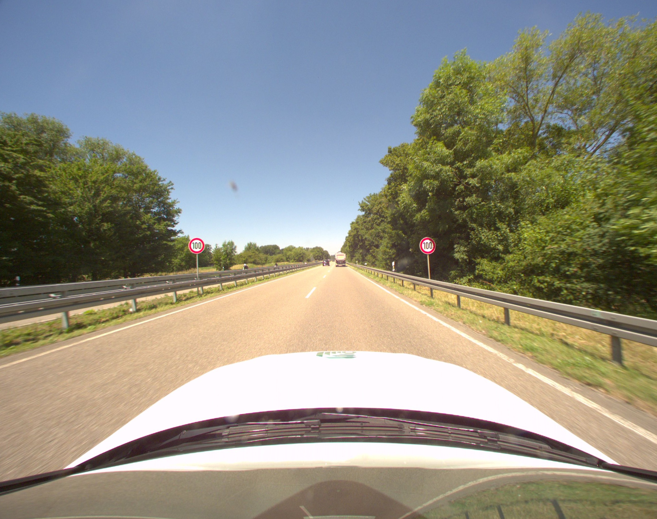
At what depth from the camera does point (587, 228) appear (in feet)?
18.5

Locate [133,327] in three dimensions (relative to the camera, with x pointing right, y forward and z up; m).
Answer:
(-4.68, 5.77, -1.61)

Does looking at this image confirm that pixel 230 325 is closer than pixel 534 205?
Yes

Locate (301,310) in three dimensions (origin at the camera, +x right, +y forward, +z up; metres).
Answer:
(-0.96, 7.51, -1.58)

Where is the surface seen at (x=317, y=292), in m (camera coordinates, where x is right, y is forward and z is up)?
(-0.74, 11.58, -1.62)

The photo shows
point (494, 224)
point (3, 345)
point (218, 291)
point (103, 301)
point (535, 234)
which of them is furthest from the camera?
point (218, 291)

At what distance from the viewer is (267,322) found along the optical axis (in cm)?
605

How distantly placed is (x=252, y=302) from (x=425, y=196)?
9029mm

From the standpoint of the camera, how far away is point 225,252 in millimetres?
46594

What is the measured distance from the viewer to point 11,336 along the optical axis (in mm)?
5184

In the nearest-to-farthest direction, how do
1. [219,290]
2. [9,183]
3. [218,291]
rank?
[218,291] → [219,290] → [9,183]

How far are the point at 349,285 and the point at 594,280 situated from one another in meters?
10.5

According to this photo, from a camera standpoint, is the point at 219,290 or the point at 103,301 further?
the point at 219,290

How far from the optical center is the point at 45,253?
21760mm

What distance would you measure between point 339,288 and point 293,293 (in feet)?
9.04

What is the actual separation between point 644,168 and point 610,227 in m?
1.26

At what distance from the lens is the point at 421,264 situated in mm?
15774

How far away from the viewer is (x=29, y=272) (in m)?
17.6

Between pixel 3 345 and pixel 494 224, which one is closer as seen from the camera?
pixel 3 345

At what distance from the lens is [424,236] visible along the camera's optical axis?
13773 mm

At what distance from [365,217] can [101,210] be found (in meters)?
37.3

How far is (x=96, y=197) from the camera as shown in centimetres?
2371

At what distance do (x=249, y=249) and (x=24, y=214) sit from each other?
60416mm
